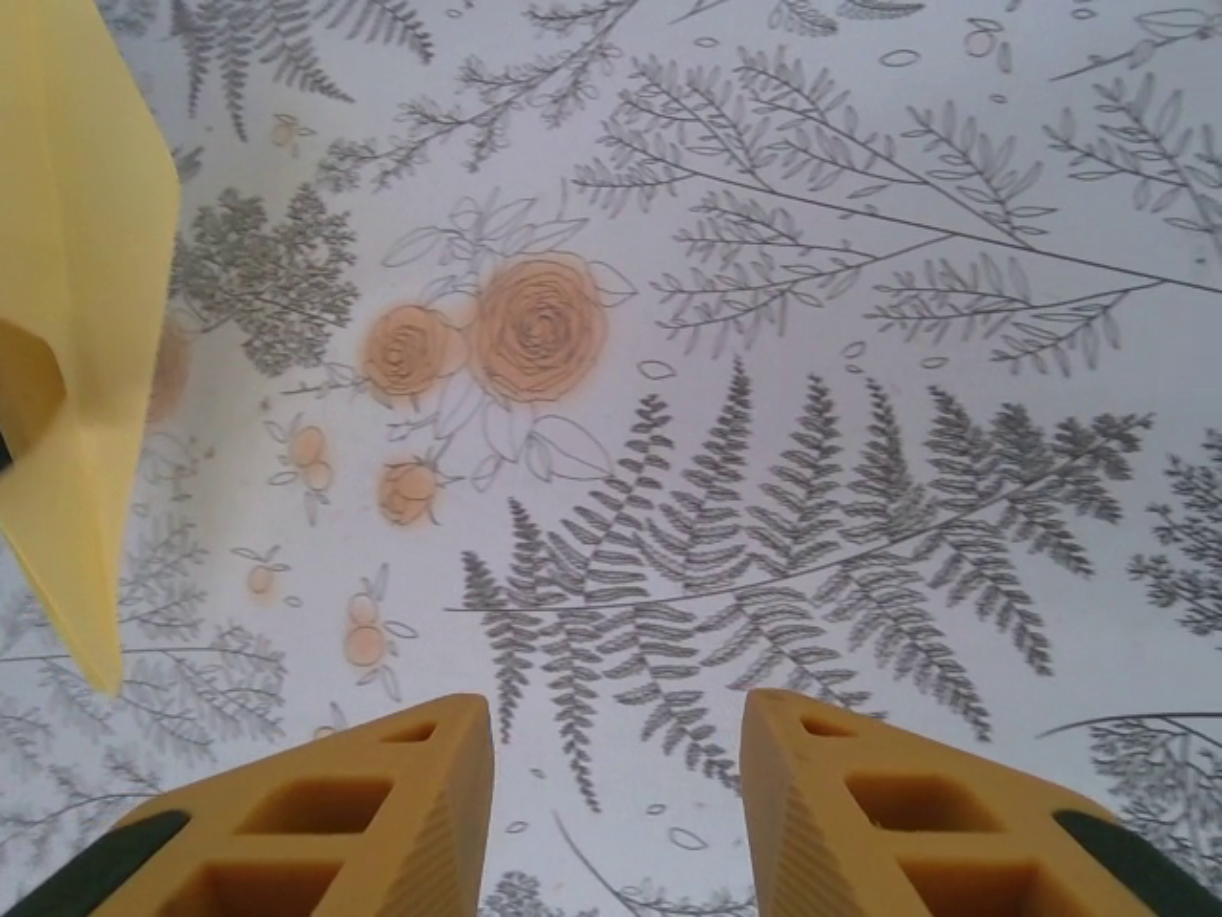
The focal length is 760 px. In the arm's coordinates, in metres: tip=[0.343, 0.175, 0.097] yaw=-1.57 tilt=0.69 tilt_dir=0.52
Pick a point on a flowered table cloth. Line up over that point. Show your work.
Flowered table cloth: pixel (642, 362)
Where the gripper would land: (757, 652)
Gap right in the picture ≈ -0.026 m
Gap up in the picture ≈ 0.069 m
Picture right, in the arm's axes = (cos(yaw), sin(yaw)) = (cos(-1.57), sin(-1.57)) = (0.001, -1.000)
Picture up, in the arm's axes = (-sin(yaw), cos(yaw)) = (1.000, 0.001)
Move = gap right · picture right + gap up · picture up = -0.026 · (0.001, -1.000) + 0.069 · (1.000, 0.001) = (0.069, 0.026) m
Goal = tip + move = (0.343, 0.175) + (0.069, 0.026) = (0.412, 0.201) m
Distance to move = √(0.069² + 0.026²) = 0.074 m
Lined up to begin with (within 0.02 m)? 0.074 ≥ 0.02, so no
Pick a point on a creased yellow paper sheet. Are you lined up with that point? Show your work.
Creased yellow paper sheet: pixel (86, 167)
Where the gripper would land: (757, 652)
Gap right in the picture ≈ -0.152 m
Gap up in the picture ≈ 0.119 m
Picture right, in the arm's axes = (cos(yaw), sin(yaw)) = (cos(-1.57), sin(-1.57)) = (0.001, -1.000)
Picture up, in the arm's axes = (-sin(yaw), cos(yaw)) = (1.000, 0.001)
Move = gap right · picture right + gap up · picture up = -0.152 · (0.001, -1.000) + 0.119 · (1.000, 0.001) = (0.119, 0.152) m
Goal = tip + move = (0.343, 0.175) + (0.119, 0.152) = (0.462, 0.327) m
Distance to move = √(0.119² + 0.152²) = 0.193 m
Lined up (within 0.02 m)? 0.193 ≥ 0.02, so no
